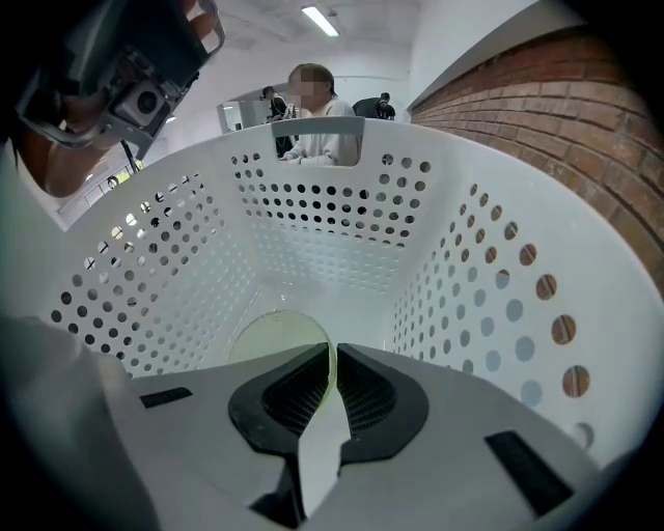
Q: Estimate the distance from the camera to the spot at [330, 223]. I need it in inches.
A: 6.4 inches
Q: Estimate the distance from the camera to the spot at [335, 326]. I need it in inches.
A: 8.5 inches
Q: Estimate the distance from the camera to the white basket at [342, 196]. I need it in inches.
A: 5.4 inches
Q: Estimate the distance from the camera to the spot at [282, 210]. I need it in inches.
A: 6.5 inches
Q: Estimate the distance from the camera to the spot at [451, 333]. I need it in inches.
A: 3.2 inches
